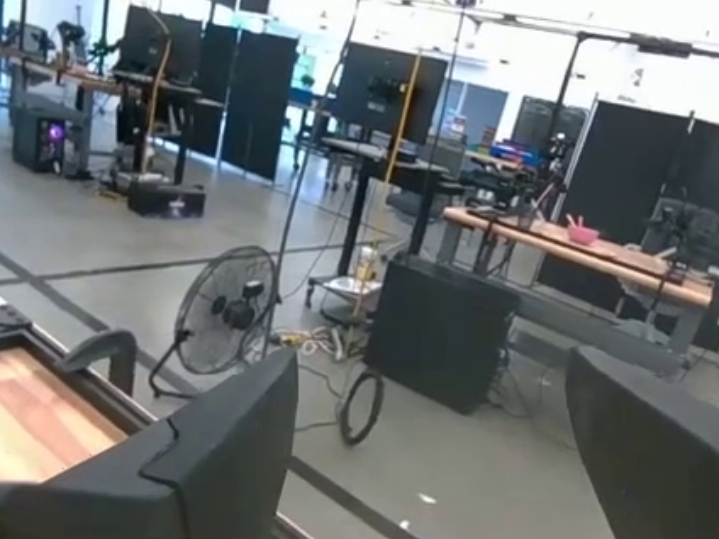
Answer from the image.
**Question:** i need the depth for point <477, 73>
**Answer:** 487.6 cm

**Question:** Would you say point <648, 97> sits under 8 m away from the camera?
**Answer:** Yep

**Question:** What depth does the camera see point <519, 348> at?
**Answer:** 283.6 cm

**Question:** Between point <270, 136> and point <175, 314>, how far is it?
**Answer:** 259.3 cm

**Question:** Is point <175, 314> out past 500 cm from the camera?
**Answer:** Nope

